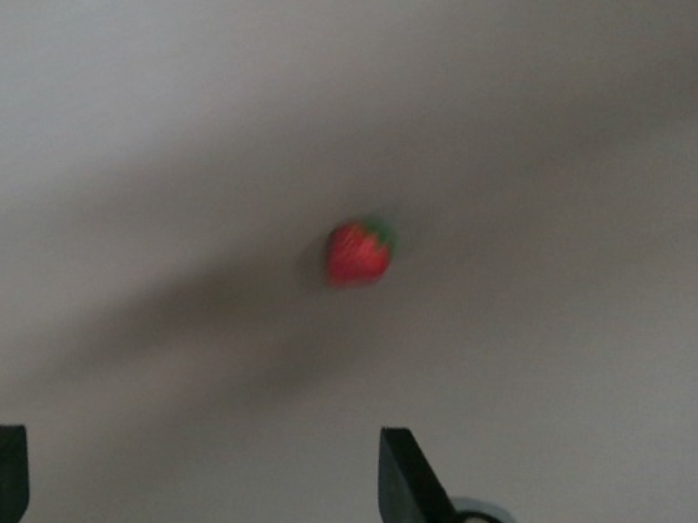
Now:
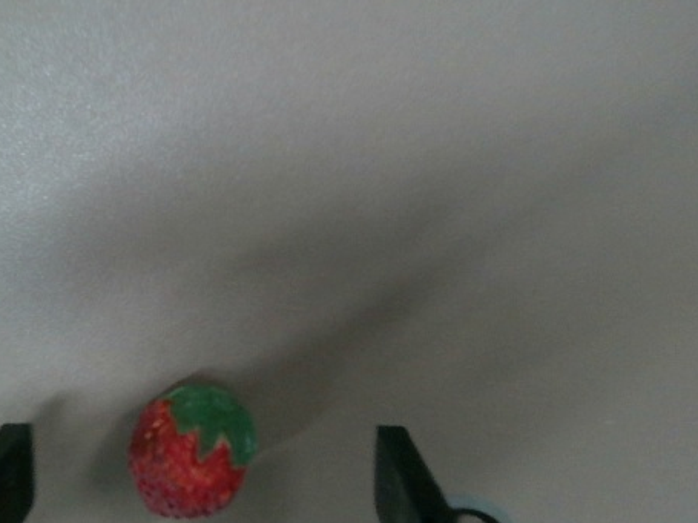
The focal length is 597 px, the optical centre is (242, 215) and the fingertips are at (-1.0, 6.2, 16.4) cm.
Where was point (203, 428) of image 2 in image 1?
[379, 233]
